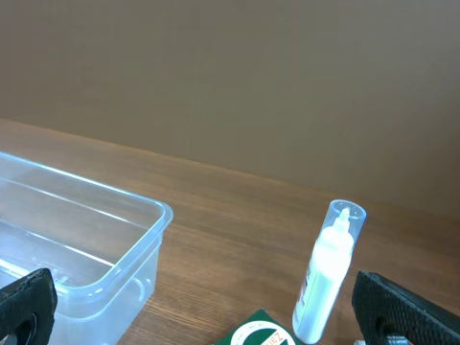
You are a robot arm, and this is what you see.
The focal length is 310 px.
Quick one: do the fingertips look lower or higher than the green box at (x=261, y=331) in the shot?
higher
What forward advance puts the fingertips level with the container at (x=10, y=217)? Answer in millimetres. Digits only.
264
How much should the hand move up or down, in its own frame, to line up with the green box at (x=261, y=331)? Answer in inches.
down: 6.6
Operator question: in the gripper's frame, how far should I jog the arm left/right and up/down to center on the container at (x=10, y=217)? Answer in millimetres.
left: 263, down: 147
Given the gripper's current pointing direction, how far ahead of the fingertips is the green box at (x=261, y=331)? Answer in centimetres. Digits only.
11.7
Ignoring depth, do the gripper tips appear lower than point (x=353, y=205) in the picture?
yes
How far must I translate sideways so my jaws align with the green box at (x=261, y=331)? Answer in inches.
right: 1.6
